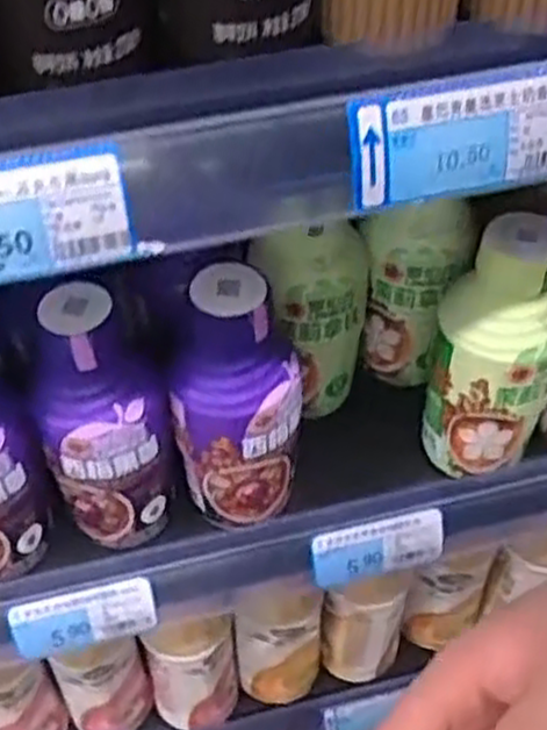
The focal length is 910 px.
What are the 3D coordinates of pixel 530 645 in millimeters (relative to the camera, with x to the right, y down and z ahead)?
(95, 104, 339)

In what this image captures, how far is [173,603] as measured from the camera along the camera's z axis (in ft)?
1.678

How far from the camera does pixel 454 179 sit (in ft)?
1.077

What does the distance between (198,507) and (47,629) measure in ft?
0.348

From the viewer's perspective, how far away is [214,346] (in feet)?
1.359

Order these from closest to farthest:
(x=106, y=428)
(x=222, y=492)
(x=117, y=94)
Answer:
(x=117, y=94), (x=106, y=428), (x=222, y=492)

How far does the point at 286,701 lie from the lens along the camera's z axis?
706 millimetres

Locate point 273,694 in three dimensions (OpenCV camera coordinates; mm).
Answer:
(0, 257, 704)

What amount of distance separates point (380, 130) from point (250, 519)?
9.86 inches

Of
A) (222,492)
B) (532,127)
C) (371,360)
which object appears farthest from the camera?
(371,360)

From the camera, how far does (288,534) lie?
0.507 metres

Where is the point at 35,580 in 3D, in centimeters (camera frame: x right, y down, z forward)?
(-12.9, 11.7, 48.6)

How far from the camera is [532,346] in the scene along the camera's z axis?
44.9 centimetres

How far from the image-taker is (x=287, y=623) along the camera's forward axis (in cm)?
62.0

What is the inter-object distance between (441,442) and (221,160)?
0.257 meters

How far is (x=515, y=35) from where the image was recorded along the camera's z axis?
31.2 centimetres

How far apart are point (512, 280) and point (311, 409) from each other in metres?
0.165

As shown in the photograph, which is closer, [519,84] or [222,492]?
[519,84]

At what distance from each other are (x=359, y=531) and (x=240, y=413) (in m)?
0.131

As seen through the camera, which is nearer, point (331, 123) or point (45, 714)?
point (331, 123)

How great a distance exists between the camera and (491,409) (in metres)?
0.473

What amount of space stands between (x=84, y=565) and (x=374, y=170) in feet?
0.927

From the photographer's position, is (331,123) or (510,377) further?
(510,377)
